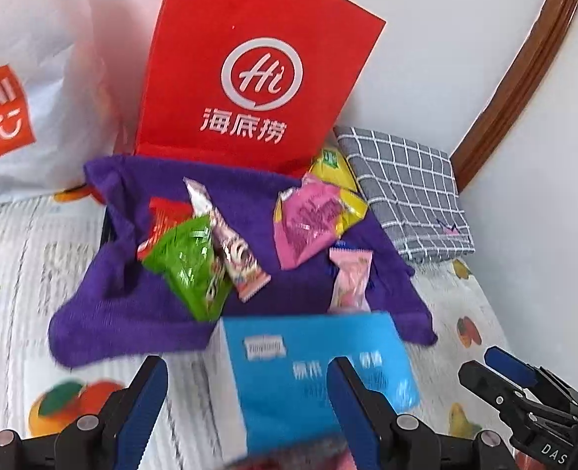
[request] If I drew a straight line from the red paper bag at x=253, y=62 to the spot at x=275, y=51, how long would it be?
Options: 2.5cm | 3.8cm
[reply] 2.5cm
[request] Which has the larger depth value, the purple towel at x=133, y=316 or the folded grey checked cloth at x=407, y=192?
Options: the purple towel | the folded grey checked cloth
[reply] the folded grey checked cloth
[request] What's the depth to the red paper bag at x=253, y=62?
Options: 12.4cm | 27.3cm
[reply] 27.3cm
